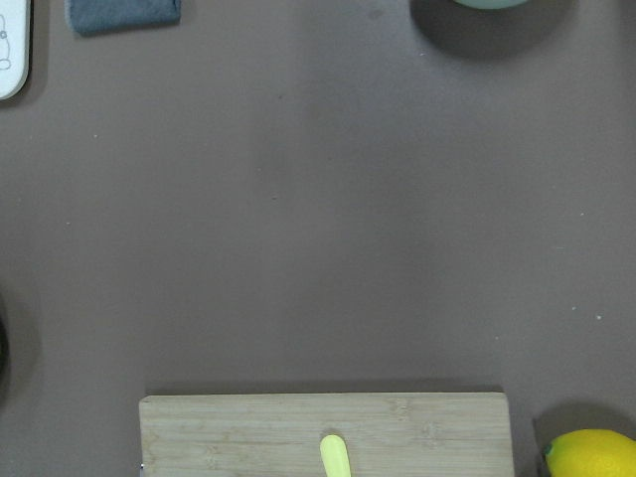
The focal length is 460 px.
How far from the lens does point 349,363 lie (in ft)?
1.348

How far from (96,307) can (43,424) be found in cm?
13.9

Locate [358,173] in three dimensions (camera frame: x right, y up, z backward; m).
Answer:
(0.035, 0.057, -0.414)

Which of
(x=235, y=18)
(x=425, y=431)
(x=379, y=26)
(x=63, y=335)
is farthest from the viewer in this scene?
(x=63, y=335)

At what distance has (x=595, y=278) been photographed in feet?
1.215

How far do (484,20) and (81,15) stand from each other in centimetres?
39.6

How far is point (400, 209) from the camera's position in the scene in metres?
0.405

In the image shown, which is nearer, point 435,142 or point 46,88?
point 435,142

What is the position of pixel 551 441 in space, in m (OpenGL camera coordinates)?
(0.189, -0.167, -0.374)

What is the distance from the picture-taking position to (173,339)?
0.449 meters

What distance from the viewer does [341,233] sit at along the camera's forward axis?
16.38 inches

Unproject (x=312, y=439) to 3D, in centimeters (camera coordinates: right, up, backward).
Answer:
(-0.6, -17.6, -40.0)

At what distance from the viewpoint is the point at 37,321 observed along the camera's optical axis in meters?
0.484

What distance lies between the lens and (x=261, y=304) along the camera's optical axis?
1.414 feet

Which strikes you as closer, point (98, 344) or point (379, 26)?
point (379, 26)

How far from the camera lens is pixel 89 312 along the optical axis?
1.543 feet

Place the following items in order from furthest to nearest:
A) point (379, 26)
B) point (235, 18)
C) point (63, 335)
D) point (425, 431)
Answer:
point (63, 335)
point (235, 18)
point (379, 26)
point (425, 431)

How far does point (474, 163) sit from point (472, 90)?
6.3 cm

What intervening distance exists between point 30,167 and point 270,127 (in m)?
0.271

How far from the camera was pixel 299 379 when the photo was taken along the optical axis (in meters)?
0.421

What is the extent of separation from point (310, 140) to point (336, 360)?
202 mm

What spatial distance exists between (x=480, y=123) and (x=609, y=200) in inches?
4.72

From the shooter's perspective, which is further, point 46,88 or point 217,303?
point 46,88
